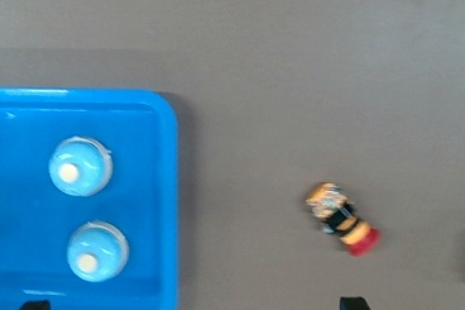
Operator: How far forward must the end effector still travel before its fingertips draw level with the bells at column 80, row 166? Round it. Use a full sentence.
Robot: Along where the gripper points, the separation between its tips and the bells at column 80, row 166 is 34cm.
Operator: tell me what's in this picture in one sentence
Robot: a blue tray with two light blue round objects with pale tops sits on a grey surface, and a small multicoloured toy-like figure lies to the right of it.
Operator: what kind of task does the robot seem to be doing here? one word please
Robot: sorting
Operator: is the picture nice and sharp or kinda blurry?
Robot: a bit blurry
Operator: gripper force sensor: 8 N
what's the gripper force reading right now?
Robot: 8 N
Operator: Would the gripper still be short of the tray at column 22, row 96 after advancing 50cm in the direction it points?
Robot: No.
